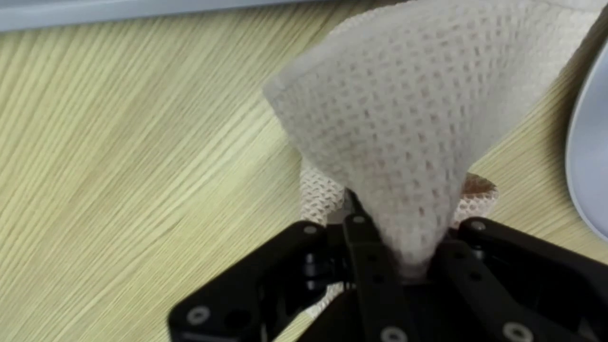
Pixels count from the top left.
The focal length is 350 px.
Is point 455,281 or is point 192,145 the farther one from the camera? Point 192,145
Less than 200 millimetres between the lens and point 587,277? Yes
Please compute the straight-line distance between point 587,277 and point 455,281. Roughly 38 millimetres
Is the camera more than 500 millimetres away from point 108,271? No
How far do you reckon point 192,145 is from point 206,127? Roughly 18 millimetres
